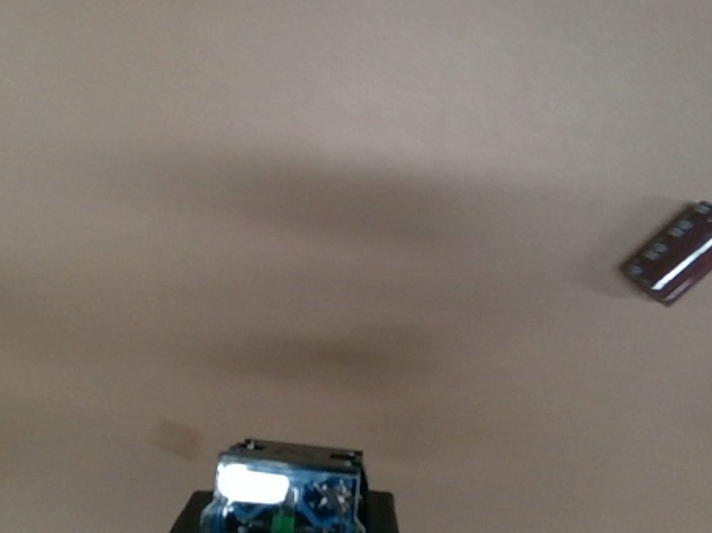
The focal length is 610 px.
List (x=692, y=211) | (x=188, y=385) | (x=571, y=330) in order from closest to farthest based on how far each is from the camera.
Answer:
(x=692, y=211) < (x=571, y=330) < (x=188, y=385)

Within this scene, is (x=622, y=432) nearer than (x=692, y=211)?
No

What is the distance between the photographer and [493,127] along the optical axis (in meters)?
0.33

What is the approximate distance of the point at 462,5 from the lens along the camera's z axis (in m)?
0.32

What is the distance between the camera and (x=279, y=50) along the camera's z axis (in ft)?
1.10

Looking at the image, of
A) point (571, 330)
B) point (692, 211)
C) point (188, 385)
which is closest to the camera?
point (692, 211)

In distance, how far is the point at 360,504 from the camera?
142 mm

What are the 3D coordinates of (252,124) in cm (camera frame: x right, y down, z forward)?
(-5.8, -7.9, 34.4)

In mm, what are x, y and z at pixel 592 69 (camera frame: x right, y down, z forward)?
(122, -102, 324)

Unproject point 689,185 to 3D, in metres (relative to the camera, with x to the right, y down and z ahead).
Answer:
(0.178, -0.043, 0.331)

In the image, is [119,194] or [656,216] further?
[119,194]

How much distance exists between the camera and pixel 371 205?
1.138 ft

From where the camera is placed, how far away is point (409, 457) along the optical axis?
374 mm

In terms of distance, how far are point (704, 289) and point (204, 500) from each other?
1.003ft

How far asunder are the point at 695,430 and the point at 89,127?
1.304ft

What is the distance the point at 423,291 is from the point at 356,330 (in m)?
0.05

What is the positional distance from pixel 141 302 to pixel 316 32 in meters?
0.19

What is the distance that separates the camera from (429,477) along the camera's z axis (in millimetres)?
376

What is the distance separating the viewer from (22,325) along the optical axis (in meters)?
0.38

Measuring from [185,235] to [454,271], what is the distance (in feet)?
0.52

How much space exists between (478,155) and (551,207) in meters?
0.05

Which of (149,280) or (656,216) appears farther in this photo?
(149,280)

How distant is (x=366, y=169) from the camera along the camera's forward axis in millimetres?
343
